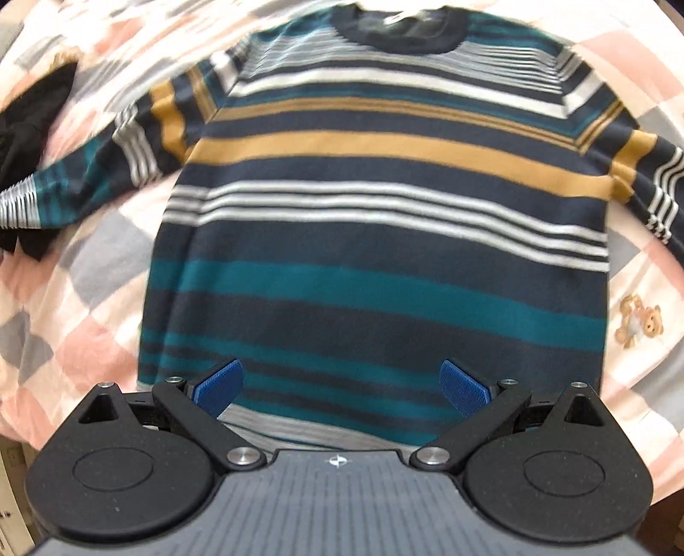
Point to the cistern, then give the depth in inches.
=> not in view
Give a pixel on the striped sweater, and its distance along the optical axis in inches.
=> [376, 214], 10.0 inches
